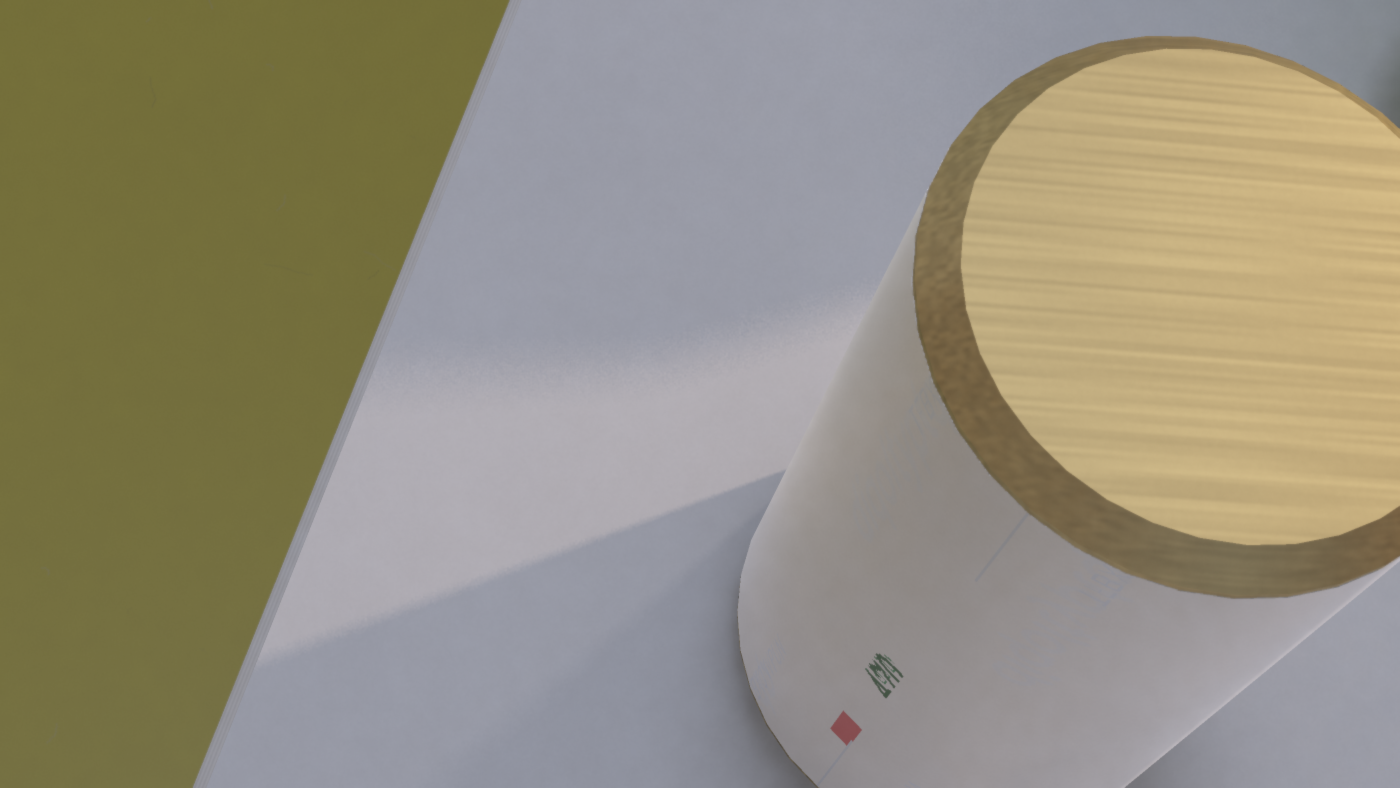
Q: I'm wondering how far the spot at pixel (574, 113) is from the can at (1093, 430). In cm, please. A rough figure will do.
A: 16 centimeters
Q: Between the spot at pixel (96, 233) and the spot at pixel (1318, 348), what's closest to the camera?
A: the spot at pixel (1318, 348)
Q: Between the can at (1093, 430) and the spot at pixel (186, 321), how much farther out is the latter (cm)? A rough figure will do.
A: 86 centimeters
Q: Tell me the depth offset from the spot at pixel (1058, 204) to the spot at pixel (574, 113). In cm, please. A rough figure will do.
A: 14 centimeters
Q: please estimate depth for the spot at pixel (1233, 702)
In cm, please. A rough figure will do.
A: 38 centimeters
Q: What's the depth of the spot at pixel (1062, 42) in this frame (cm)? A rough figure will do.
A: 43 centimeters
